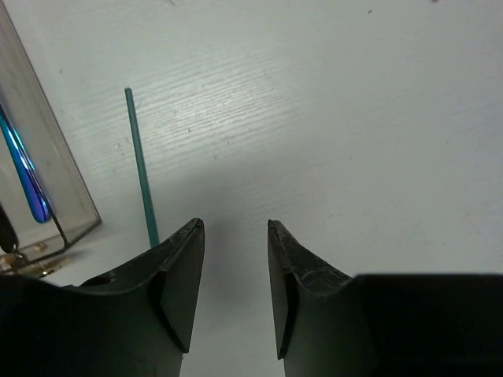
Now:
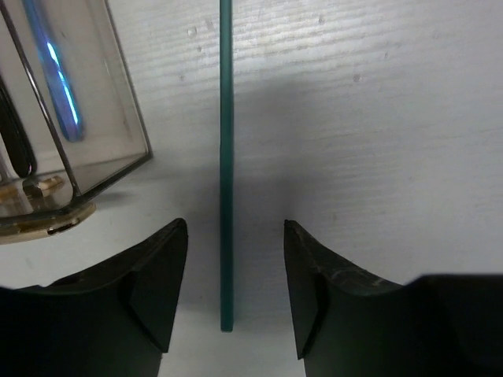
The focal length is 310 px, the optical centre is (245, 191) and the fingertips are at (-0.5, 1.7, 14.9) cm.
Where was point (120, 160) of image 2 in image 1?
[81, 227]
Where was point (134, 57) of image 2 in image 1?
[83, 164]
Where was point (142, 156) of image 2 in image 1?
[95, 222]
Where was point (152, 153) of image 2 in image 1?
[101, 219]
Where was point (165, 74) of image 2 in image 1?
[103, 171]
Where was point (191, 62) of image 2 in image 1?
[119, 162]
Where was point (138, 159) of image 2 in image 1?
[93, 224]
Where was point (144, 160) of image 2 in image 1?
[96, 225]
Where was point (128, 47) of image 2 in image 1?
[79, 159]
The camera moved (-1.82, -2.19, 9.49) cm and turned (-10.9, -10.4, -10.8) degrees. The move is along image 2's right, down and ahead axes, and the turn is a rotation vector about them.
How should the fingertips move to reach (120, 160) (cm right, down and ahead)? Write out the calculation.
Match in image 1: (81, 227)
Lens distortion: small
Without the rotation = (81, 227) rotated by (10.9, 10.4, 10.8) degrees = (148, 143)
Shift in x = 148 - 120 = 28 px
Pixels from centre = 148 - 245 = -97 px
Depth = (focal length · move right - pixels from centre · move ahead) / shift = (310 · (-1.82) - (-97) · 9.49) / 28 = (-564.2 - (-920.53)) / 28 = 356.33 / 28 = 12.7 cm
Right of the camera = (x - centre x) · depth / focal length = (120 - 245) · 12.7 / 310 = -5.1 cm
Down from the camera = (y - centre y) · depth / focal length = (160 - 191) · 12.7 / 310 = -1.3 cm
Offset = (right, down, depth) - fingertips = (-5.1, -1.3, 12.7) - (-0.5, 1.7, 14.9) = (-4.6, -3.0, -2.2) cm
Between the fingers? no
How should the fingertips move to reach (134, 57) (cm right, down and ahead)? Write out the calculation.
Match in image 1: (83, 164)
Lens distortion: small
Without the rotation = (83, 164) rotated by (10.9, 10.4, 10.8) degrees = (157, 83)
Shift in y = 83 - 57 = 26 px
Pixels from centre = 83 - 191 = -108 px
Depth = (focal length · move down - pixels from centre · move ahead) / shift = (310 · (-2.19) - (-108) · 9.49) / 26 = (-678.9 - (-1024.92)) / 26 = 346.02 / 26 = 13.3 cm
Right of the camera = (x - centre x) · depth / focal length = (134 - 245) · 13.3 / 310 = -4.8 cm
Down from the camera = (y - centre y) · depth / focal length = (57 - 191) · 13.3 / 310 = -5.7 cm
Offset = (right, down, depth) - fingertips = (-4.8, -5.7, 13.3) - (-0.5, 1.7, 14.9) = (-4.3, -7.4, -1.6) cm
Between the fingers? no
